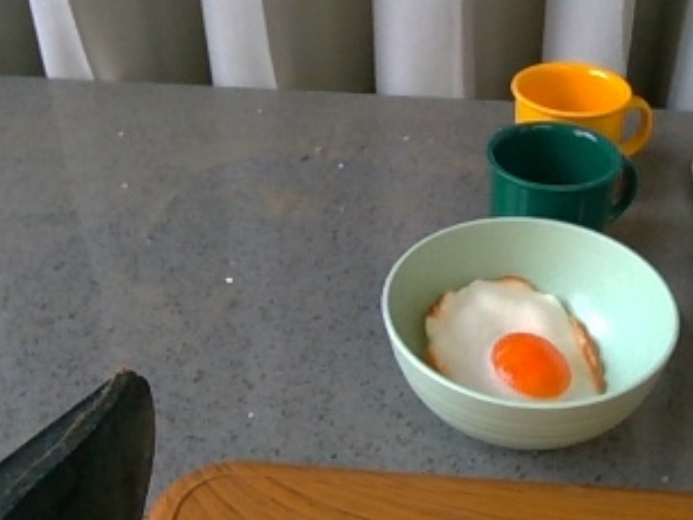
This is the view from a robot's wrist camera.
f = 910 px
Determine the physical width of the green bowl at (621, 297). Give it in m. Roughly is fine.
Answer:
0.12
